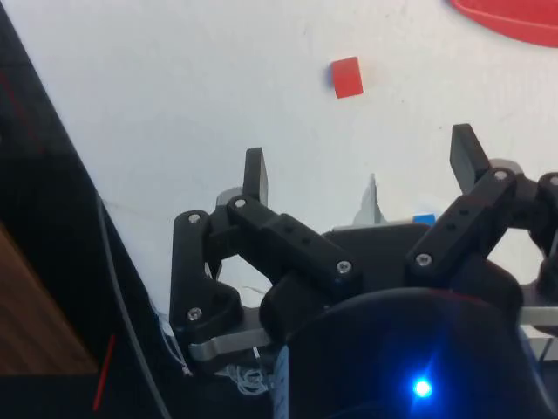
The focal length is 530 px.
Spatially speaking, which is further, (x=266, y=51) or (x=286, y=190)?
(x=286, y=190)

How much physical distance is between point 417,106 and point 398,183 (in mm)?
120

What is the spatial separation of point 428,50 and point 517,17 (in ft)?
0.290

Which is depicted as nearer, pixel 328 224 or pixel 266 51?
pixel 266 51

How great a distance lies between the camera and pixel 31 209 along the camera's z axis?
1.755 meters

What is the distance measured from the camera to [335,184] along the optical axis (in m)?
0.705

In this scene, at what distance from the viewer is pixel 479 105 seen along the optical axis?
0.611m

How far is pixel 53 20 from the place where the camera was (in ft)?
1.828

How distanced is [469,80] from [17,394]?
1.265 meters

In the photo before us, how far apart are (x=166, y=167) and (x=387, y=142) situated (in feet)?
0.934

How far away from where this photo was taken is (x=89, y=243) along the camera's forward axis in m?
1.863

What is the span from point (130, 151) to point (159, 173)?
4.7 centimetres

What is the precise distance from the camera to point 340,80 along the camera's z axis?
0.572 meters

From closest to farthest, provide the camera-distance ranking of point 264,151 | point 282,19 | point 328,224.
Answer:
point 282,19 → point 264,151 → point 328,224

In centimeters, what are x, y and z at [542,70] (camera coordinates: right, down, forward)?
(28.3, -16.0, 57.7)

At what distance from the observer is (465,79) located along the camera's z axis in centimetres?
58.9

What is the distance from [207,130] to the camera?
0.649 metres

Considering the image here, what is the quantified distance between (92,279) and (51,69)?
4.534ft

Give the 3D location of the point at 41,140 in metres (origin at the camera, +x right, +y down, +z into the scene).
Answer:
(-0.701, -0.228, 1.567)

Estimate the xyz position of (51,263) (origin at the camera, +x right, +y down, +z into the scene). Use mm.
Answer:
(-818, 158, 1911)

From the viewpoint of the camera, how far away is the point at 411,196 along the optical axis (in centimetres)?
71.6

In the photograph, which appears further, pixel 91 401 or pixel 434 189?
pixel 91 401

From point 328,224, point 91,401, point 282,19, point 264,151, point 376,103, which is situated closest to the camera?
point 282,19
